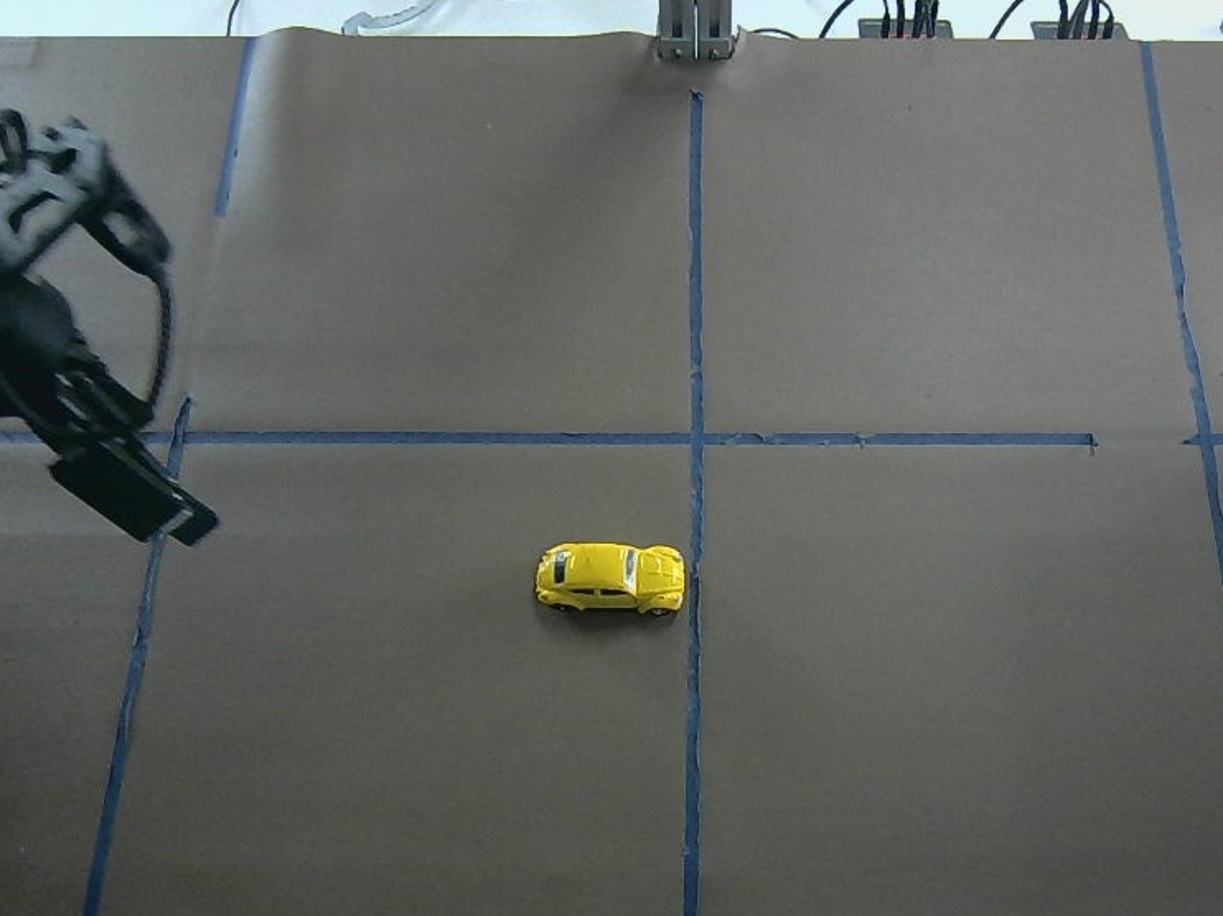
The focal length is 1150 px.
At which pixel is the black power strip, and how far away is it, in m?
(867, 14), 1.183 m
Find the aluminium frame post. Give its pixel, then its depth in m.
(694, 22), 0.991 m
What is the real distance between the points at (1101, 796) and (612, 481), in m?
0.42
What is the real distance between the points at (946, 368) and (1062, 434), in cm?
10.5
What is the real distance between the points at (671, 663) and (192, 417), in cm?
42.6
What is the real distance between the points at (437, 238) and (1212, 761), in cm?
73.3
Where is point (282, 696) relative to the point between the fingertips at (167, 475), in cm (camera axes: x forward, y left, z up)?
18.7, 0.8, -14.2
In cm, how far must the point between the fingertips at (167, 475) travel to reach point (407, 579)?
23.8
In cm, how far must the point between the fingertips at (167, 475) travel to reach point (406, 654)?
24.1
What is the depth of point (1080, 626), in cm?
84.9
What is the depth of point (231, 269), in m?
0.95
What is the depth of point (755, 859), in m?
0.79
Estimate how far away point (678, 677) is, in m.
0.83
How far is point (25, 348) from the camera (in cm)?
50.4
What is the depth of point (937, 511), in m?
0.88
